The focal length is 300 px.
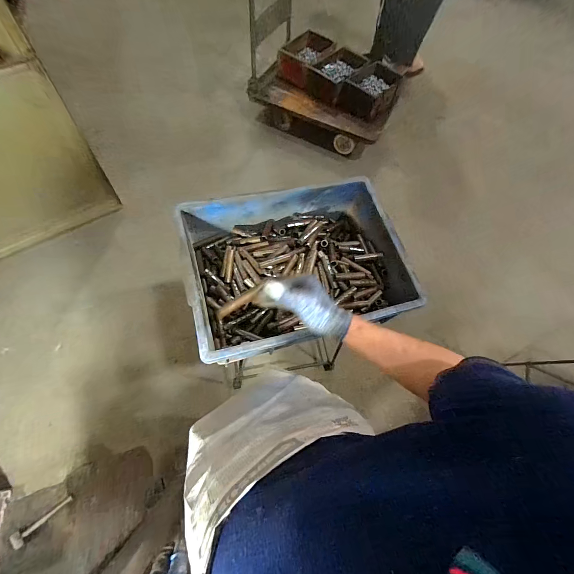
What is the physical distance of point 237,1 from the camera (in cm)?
196.9

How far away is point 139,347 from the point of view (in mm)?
1368

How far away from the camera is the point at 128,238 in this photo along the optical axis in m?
1.764

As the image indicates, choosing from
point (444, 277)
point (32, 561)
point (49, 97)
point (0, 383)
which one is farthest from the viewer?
point (444, 277)

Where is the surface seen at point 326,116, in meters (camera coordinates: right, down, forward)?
(0.263, -1.131, 1.967)

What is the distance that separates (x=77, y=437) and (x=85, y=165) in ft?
3.968

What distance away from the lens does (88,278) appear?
1.627 m

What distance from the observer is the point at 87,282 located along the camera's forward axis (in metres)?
1.622

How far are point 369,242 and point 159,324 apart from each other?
1077 mm

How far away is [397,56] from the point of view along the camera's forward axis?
7.237 feet

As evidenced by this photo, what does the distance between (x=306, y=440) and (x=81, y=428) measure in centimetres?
127.7

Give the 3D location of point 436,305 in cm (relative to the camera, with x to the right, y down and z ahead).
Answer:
(113.5, 14.2, 225.2)

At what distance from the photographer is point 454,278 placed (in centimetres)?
217.3

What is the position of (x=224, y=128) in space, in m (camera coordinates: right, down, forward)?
(-0.400, -1.015, 1.897)

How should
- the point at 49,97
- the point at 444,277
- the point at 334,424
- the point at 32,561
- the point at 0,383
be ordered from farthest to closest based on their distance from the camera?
1. the point at 444,277
2. the point at 0,383
3. the point at 49,97
4. the point at 32,561
5. the point at 334,424

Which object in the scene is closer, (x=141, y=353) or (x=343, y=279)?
(x=343, y=279)

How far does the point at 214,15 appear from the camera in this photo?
2.030m

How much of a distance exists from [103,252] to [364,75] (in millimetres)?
1958

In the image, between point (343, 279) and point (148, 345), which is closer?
point (343, 279)

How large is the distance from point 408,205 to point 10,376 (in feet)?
8.569

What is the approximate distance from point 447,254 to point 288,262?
192.0 cm

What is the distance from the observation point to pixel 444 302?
221.3 cm

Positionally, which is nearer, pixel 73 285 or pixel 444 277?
pixel 73 285
